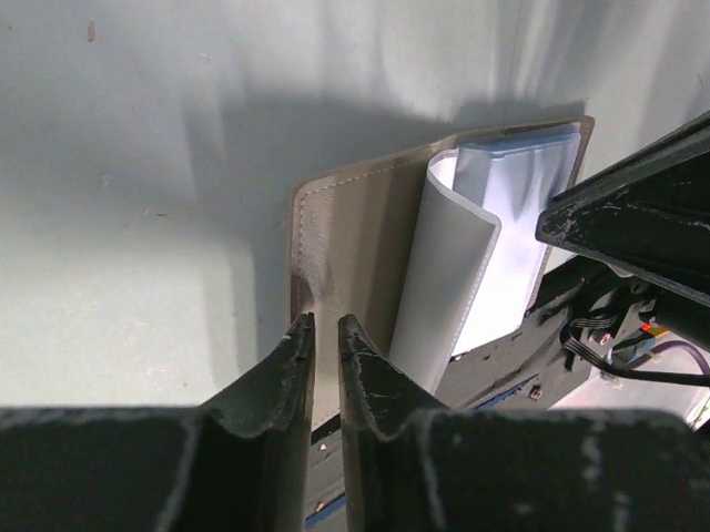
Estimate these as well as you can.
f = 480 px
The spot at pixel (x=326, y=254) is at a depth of 164 millimetres.
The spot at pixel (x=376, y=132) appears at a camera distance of 156 millimetres.
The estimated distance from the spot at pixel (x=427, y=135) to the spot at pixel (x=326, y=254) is 55 millimetres.
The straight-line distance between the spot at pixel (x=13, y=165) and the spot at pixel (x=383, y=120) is 103 millimetres.
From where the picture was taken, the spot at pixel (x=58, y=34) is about 97 millimetres away.
